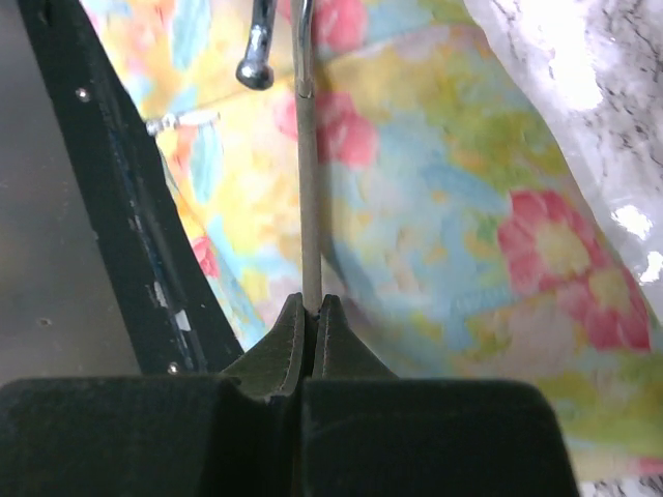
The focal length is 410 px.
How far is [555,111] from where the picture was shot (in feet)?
0.61

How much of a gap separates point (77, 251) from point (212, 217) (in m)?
0.30

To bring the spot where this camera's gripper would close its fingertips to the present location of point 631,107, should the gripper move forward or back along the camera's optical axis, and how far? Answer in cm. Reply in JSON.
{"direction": "forward", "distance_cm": 2.3}

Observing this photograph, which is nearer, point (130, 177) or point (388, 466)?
point (388, 466)

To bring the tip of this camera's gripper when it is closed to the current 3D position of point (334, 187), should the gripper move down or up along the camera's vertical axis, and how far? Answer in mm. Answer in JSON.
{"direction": "up", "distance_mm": 40}

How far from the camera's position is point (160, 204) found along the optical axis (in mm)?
318

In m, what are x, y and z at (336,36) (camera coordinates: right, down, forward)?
(0.001, -0.072, 0.136)

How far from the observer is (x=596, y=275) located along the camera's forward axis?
0.13 meters

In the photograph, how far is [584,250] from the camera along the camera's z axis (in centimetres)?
13.4

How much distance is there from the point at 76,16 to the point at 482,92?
34.9 centimetres

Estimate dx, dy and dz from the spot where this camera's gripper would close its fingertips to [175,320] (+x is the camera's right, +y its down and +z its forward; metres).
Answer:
(-0.123, 0.037, 0.181)

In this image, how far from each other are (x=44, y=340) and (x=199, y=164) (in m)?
0.41

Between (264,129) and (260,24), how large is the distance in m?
0.03

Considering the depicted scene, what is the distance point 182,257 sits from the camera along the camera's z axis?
31.6 centimetres

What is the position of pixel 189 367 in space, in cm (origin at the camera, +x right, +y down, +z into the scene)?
(-11.8, 9.5, 33.0)

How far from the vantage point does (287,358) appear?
0.287ft

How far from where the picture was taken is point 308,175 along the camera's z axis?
0.13 metres

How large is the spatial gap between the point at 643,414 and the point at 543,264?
62 mm

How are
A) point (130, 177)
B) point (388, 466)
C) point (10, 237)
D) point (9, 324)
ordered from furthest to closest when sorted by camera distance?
1. point (9, 324)
2. point (10, 237)
3. point (130, 177)
4. point (388, 466)

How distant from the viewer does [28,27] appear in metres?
0.36

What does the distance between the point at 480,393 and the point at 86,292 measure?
1.402 ft

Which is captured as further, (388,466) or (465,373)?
(465,373)

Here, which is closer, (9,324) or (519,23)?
(519,23)

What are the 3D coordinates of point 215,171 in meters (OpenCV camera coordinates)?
(-0.042, -0.028, 0.145)

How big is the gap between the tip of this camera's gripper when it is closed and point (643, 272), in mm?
148

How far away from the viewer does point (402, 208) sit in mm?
134

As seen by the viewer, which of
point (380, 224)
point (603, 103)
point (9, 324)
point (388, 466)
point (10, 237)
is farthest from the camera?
point (9, 324)
